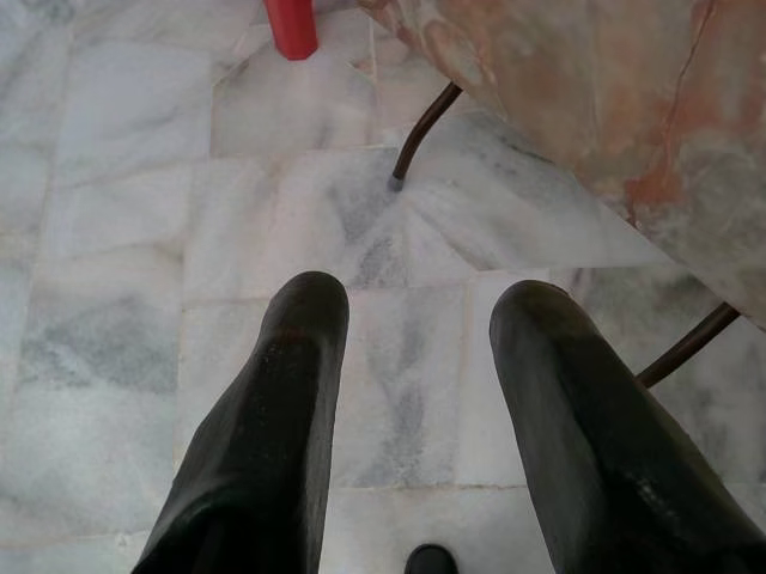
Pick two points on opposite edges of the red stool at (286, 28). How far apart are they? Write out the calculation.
Real span ≈ 8.0 cm
Edges: (271, 31), (314, 25)
Span in pixels = sqrt((314 - 271)^2 + (31 - 25)^2) = 43 px
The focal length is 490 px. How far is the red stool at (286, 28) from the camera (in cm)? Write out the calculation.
Distance = focal length * real span / span in pixels = 490 * 8.0 / 43 = 91.2 cm
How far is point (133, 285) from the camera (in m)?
0.784
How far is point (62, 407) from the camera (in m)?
0.715
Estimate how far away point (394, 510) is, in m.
0.635
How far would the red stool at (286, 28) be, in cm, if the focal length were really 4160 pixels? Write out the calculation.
Distance = focal length * real span / span in pixels = 4160 * 8.0 / 43 = 774.0 cm
